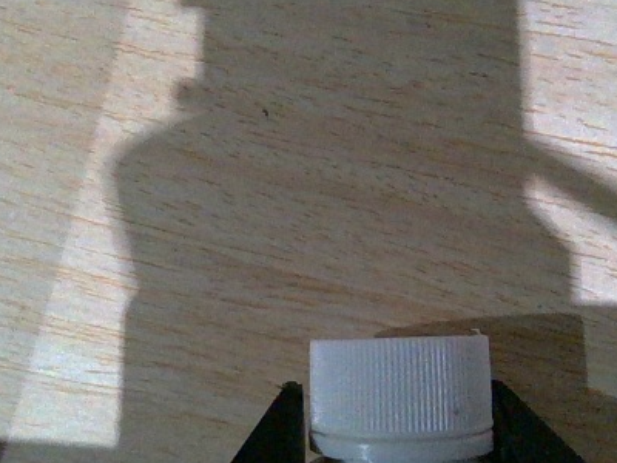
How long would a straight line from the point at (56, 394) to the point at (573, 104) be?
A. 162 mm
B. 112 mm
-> B.
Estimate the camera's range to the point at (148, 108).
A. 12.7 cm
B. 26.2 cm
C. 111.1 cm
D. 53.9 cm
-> A.
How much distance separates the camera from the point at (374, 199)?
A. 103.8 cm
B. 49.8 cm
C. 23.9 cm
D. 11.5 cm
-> D.
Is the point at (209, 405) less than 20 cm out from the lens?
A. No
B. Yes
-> B.
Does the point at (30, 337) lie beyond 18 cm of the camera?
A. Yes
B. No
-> B.
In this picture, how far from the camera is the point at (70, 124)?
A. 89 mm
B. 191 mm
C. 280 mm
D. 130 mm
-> D.
